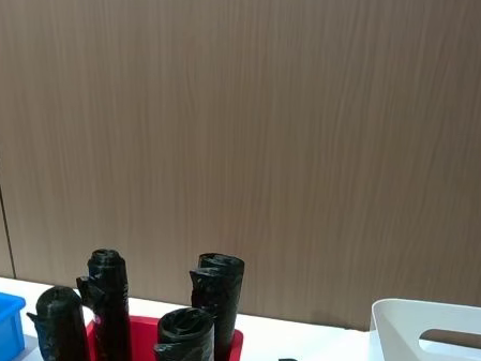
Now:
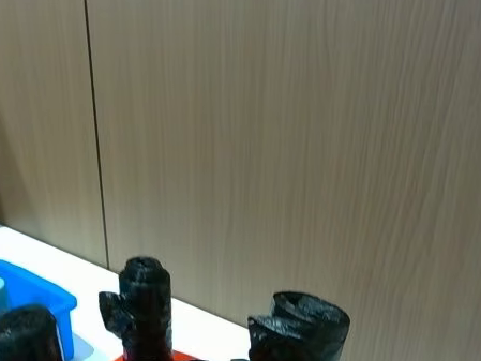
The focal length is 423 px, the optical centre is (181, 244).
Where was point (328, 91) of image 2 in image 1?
[195, 124]
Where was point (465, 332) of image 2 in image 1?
[294, 268]
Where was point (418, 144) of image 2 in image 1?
[254, 156]
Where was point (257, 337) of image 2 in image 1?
[196, 282]
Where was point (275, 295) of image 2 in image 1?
[200, 256]
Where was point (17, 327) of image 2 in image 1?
[58, 299]
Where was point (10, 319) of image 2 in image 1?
[49, 296]
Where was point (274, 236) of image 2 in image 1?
[167, 226]
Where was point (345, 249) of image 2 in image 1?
[218, 228]
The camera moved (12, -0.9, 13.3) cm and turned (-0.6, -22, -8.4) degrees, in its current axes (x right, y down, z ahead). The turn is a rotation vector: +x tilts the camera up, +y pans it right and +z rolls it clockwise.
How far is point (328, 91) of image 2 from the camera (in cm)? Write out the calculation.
Match in image 1: (195, 124)
Lens distortion: small
Corrected for the turn = (195, 124) rotated by (0.6, 22, 8.4) degrees = (389, 123)
Parallax in x = 389 − 328 = 61 px
Pixels from centre = 389 − 181 = 208 px
Depth = (focal length × move right − pixels from centre × move ahead) / parallax = (423 × 12 − 208 × 13.3) / 61 = (5076 − 2766.4) / 61 = 2309.6 / 61 = 37.9 cm
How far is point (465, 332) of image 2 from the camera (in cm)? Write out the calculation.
Match in image 1: (294, 268)
Lens distortion: small
Corrected for the turn = (294, 268) rotated by (0.6, 22, 8.4) degrees = (492, 301)
Parallax in y = 301 − 332 = -31 px
Pixels from centre = 301 − 244 = 57 px
Depth = (focal length × move down − pixels from centre × move ahead) / parallax = (423 × (-0.9) − 57 × 13.3) / (-31) = (-380.7 − 758.1) / (-31) = -1138.8 / (-31) = 36.7 cm
